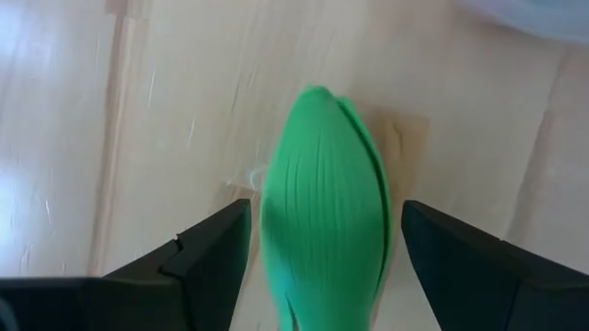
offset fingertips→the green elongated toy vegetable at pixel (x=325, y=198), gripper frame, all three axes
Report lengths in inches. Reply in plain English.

0.0 inches left, 0.2 inches up and 0.0 inches forward from the fingertips.

